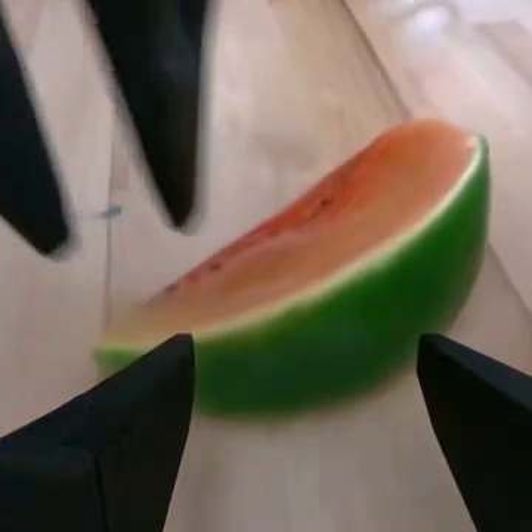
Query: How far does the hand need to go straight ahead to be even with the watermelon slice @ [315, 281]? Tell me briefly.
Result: About 1.3 centimeters, forward only.
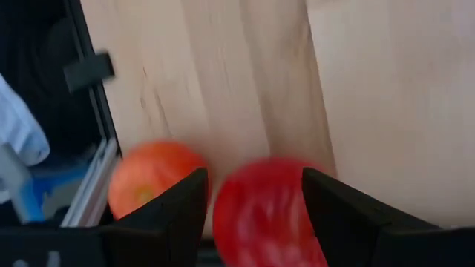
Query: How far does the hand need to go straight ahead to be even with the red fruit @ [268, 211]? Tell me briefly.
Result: About 0.8 centimeters, forward only.
